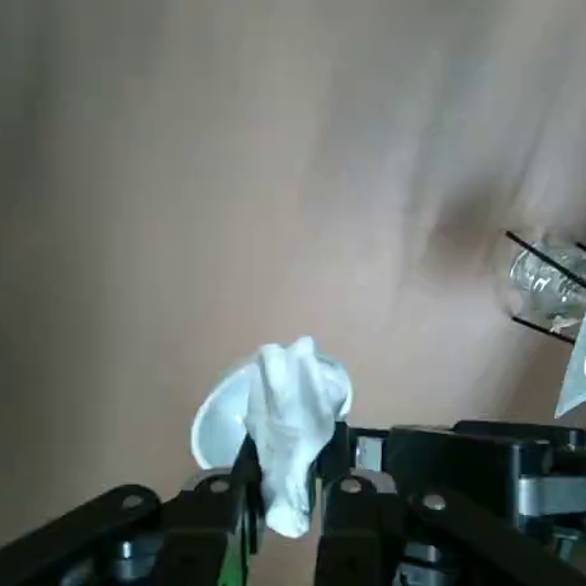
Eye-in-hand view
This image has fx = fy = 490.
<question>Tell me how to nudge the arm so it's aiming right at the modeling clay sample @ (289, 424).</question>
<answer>0.1 in to the left, 0.6 in up</answer>
